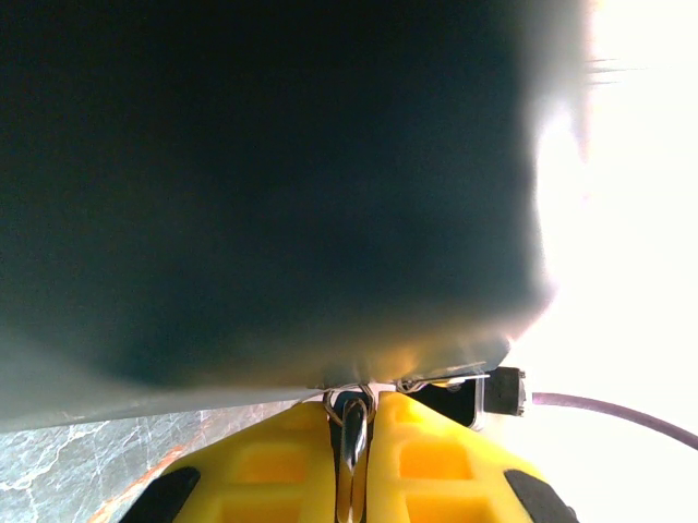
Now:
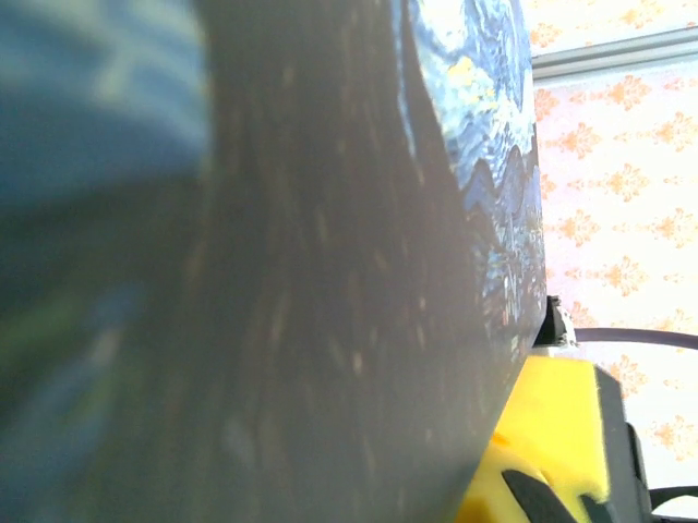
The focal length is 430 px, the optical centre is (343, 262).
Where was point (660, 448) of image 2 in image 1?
[545, 431]
